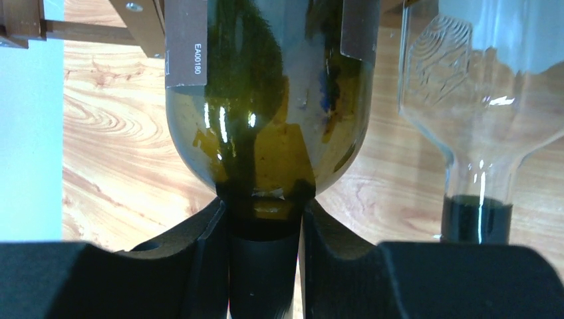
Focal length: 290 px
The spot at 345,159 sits ten centimetres from the camera.
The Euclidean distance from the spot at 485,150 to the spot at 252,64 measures eleven centimetres.
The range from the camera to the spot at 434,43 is thirteen centimetres.
